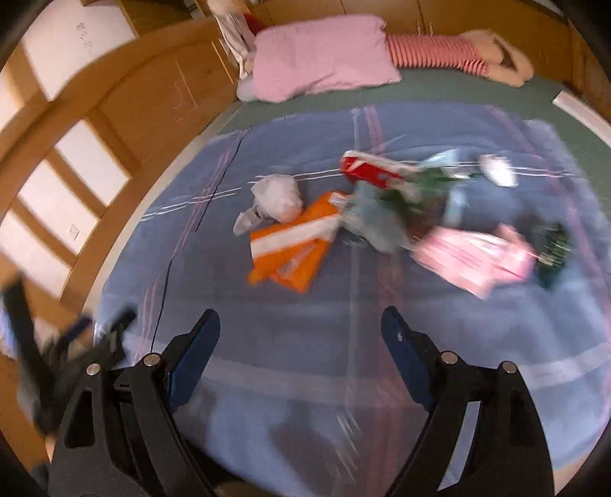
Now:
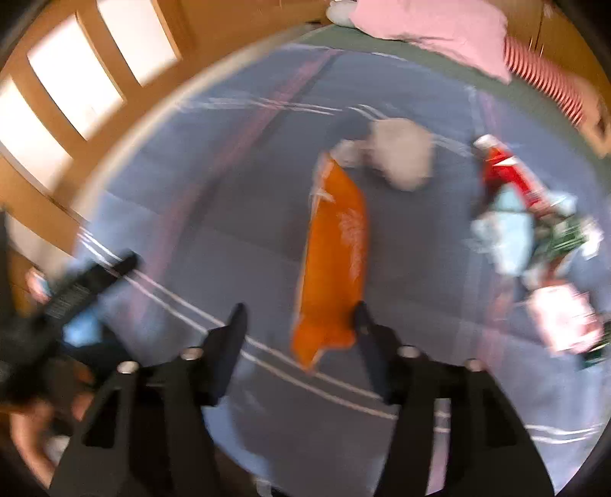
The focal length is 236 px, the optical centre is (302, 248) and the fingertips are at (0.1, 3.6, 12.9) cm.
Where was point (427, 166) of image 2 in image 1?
[293, 198]
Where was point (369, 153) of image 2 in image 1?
[256, 210]
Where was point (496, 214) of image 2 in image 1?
[353, 209]
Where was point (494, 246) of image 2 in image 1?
[368, 234]
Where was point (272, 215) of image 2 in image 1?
[207, 278]
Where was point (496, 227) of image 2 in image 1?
[358, 219]
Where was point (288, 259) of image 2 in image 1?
[220, 304]
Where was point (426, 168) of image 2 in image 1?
[292, 200]
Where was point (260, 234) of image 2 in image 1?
[202, 294]
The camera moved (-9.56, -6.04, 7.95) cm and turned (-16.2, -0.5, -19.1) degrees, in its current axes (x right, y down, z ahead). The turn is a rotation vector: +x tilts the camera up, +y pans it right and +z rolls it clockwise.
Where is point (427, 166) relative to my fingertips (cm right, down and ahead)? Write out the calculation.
Match in image 1: (293, 198)
Lens distortion: too large to triangulate
Depth ≈ 18.4 cm
Right of the camera ≈ 11.5 cm
Down from the camera ≈ -7.5 cm
Offset = (right, down, depth) - fingertips = (11.5, -7.5, 18.4) - (0.1, 3.6, 12.9) = (11.4, -11.1, 5.5) cm
Between the fingers? no
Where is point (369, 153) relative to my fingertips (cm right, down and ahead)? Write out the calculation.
Match in image 1: (256, 210)
Lens distortion: too large to triangulate
Depth ≈ 22.9 cm
Right of the camera ≈ 7.2 cm
Down from the camera ≈ -10.1 cm
Offset = (right, down, depth) - fingertips = (7.2, -10.1, 22.9) - (0.1, 3.6, 12.9) = (7.1, -13.7, 10.0) cm
Between the fingers? no
